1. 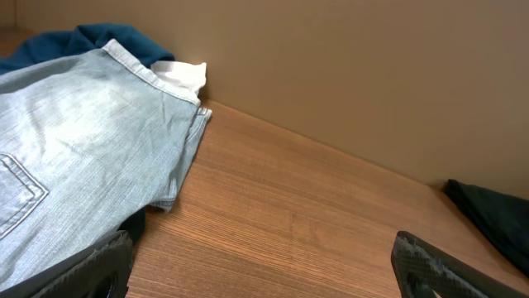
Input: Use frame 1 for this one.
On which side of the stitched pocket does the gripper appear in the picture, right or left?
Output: right
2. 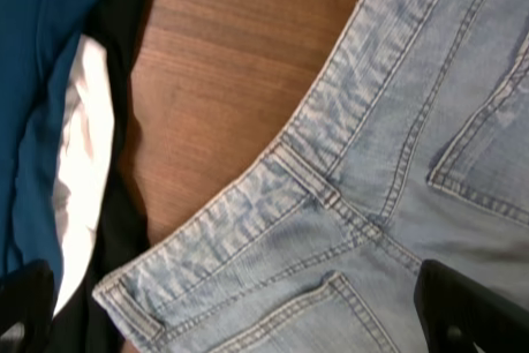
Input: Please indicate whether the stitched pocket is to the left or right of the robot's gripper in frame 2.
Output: right
